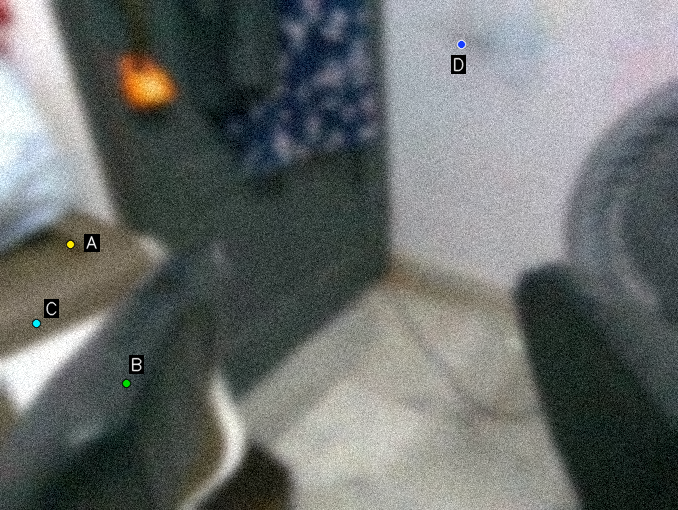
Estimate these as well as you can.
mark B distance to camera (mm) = 60
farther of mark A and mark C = mark A
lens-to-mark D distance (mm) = 1171
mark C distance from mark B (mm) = 298
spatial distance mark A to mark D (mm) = 1028
